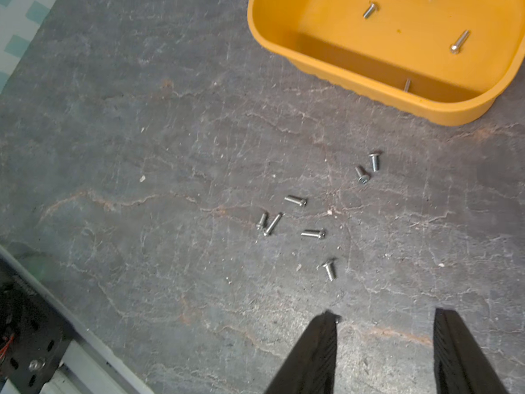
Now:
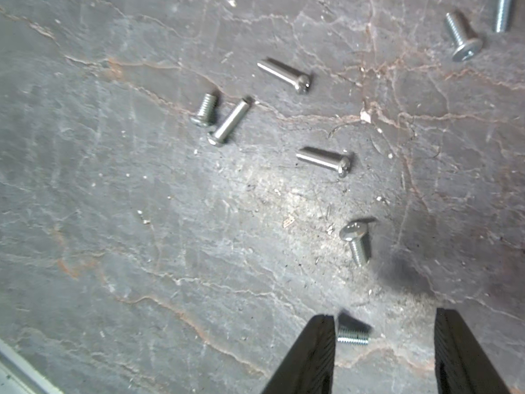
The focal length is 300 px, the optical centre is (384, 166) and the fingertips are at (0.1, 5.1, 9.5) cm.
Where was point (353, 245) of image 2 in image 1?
[327, 271]
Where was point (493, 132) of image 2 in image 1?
[380, 209]
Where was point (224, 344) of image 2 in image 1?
[266, 345]
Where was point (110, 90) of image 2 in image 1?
[218, 220]
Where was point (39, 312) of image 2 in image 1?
[164, 351]
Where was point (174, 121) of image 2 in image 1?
[247, 229]
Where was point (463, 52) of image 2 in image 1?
[362, 179]
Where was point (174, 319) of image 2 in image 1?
[240, 337]
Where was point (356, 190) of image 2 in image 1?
[327, 245]
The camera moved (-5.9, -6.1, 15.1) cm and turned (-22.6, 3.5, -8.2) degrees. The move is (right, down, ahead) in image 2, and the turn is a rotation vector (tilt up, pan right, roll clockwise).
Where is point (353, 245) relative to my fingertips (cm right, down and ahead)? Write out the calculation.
Match in image 1: (327, 271)
Lens distortion: small, but non-square pixels can throw off triangulation
Estimated depth ≈ 12.4 cm
Right of the camera ≈ -1.3 cm
Down from the camera ≈ 3.0 cm
From the fingertips = (right, down, depth) - fingertips = (-1.3, 3.0, 12.4) - (0.1, 5.1, 9.5) = (-1.4, -2.1, 2.9) cm
Between the fingers? no
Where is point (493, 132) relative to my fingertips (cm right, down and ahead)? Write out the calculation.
Match in image 1: (380, 209)
Lens distortion: small
Without the rotation = (380, 209) rotated by (22.6, -3.5, 8.2) degrees = (364, 87)
Disparity in x = 364 - 493 = -129 px
Pixels from centre = 364 - 384 = -20 px
Depth = (focal length × move right - pixels from centre × move ahead) / disparity = (300 × (-5.9) - (-20) × 15.1) / (-129) = (-1770 - (-302)) / (-129) = -1468 / (-129) = 11.4 cm
Right of the camera = (x - centre x) × depth / focal length = (493 - 384) × 11.4 / 300 = 4.1 cm
Down from the camera = (y - centre y) × depth / focal length = (132 - 166) × 11.4 / 300 = -1.3 cm
From the fingertips = (right, down, depth) - fingertips = (4.1, -1.3, 11.4) - (0.1, 5.1, 9.5) = (4.0, -6.4, 1.9) cm
Between the fingers? no
